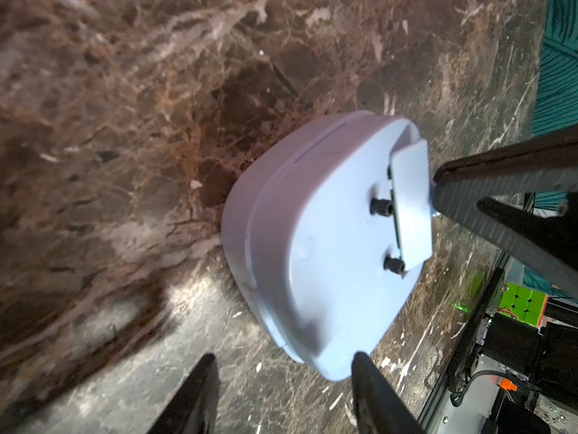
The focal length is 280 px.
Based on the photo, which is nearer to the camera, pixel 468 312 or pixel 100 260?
pixel 100 260

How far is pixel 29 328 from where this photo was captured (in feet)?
0.249

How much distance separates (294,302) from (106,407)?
2.85 inches

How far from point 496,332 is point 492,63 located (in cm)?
33.4

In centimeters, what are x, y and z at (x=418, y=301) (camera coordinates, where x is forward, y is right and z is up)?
(27.0, 12.1, -7.3)

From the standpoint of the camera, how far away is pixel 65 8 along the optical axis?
0.067 meters

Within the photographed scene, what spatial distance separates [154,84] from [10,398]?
0.091 meters

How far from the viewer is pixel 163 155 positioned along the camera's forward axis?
0.089m

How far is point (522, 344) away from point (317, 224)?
45.1 cm

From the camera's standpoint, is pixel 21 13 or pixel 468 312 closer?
pixel 21 13

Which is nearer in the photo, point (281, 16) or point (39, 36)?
point (39, 36)

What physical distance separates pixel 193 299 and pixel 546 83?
0.635 m

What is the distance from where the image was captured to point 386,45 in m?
0.156

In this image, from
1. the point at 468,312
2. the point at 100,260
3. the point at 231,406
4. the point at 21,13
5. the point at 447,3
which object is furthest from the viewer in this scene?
the point at 468,312

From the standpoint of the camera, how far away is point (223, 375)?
0.413ft

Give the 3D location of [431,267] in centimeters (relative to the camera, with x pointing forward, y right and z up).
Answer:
(27.6, 13.6, -4.5)

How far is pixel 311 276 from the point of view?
0.088 meters

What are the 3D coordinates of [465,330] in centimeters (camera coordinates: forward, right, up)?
(41.8, 25.4, -15.2)

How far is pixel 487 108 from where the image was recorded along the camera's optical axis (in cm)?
28.8

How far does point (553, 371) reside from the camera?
0.342m

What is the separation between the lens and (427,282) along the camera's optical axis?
0.275 meters

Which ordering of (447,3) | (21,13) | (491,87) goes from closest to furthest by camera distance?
(21,13), (447,3), (491,87)

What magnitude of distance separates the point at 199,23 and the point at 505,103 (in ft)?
1.231
